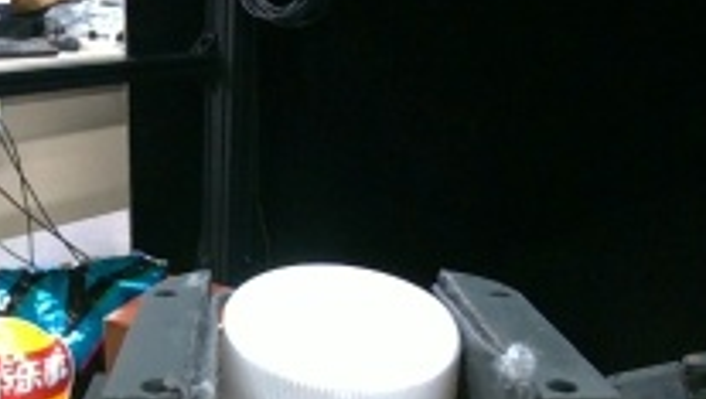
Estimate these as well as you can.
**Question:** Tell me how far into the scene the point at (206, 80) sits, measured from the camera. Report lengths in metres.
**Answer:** Approximately 1.432 metres.

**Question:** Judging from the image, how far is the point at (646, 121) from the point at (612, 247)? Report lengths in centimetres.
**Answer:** 19.4 centimetres

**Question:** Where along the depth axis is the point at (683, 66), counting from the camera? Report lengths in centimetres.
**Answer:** It's about 109.7 centimetres away.

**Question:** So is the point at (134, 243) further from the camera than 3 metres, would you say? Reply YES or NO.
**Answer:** NO.

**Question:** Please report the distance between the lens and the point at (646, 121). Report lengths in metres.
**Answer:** I'd say 1.132 metres.

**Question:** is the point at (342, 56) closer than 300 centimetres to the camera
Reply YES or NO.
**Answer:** YES.

